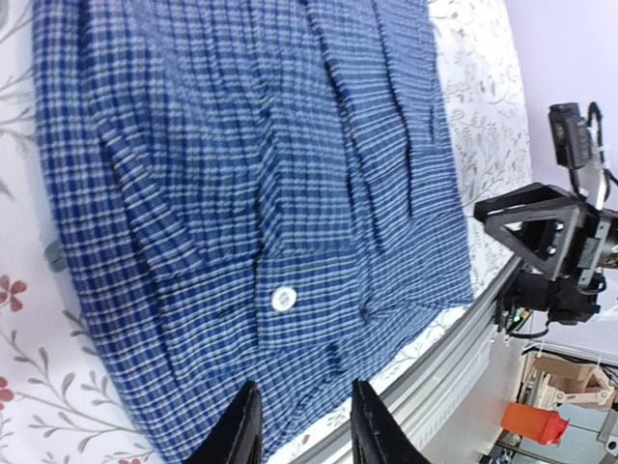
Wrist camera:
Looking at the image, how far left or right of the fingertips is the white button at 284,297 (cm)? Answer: Approximately 1.1 centimeters to the left.
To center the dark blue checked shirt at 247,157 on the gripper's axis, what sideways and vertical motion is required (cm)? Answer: Go 2.6 centimeters to the left and 5.5 centimeters up.
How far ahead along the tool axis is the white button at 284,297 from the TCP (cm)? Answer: Roughly 6.6 centimeters ahead of the tips.
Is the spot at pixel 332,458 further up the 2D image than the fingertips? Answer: No.
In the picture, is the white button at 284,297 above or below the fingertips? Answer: The white button at 284,297 appears above the fingertips in the picture.
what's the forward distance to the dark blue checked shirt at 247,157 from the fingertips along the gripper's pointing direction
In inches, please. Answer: The dark blue checked shirt at 247,157: 3.0 inches.
